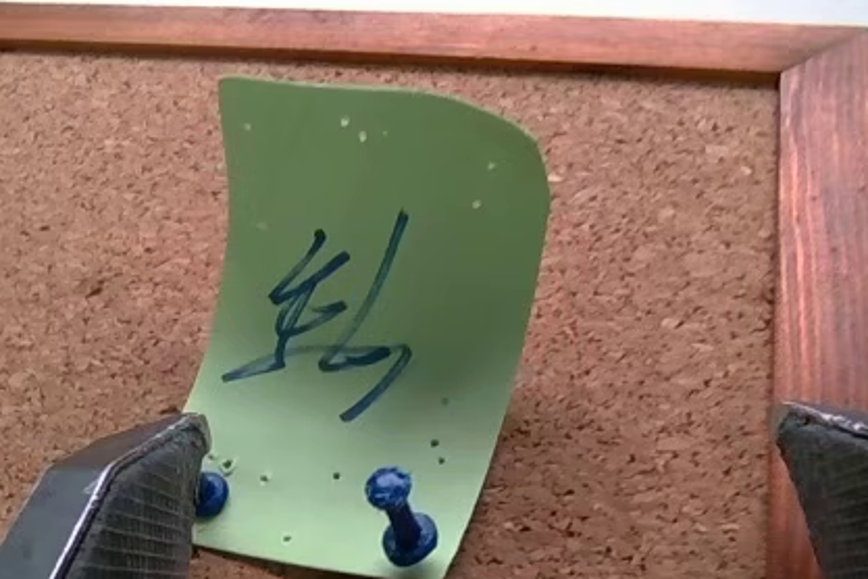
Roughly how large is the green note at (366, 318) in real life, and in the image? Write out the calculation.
Real size ~ 7.0 cm
Endpoints: (342, 571), (389, 88)
Size in the image = sqrt((389 - 342)**2 + (571 - 88)**2) = 485 px
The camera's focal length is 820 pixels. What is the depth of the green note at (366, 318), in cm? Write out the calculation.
Depth = focal length * real size / size in the image = 820 * 7.0 / 485 = 11.8 cm
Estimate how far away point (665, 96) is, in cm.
16.7
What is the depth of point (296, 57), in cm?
19.2
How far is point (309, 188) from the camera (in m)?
0.130
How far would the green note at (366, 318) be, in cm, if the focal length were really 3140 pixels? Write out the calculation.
Depth = focal length * real size / size in the image = 3140 * 7.0 / 485 = 45.3 cm
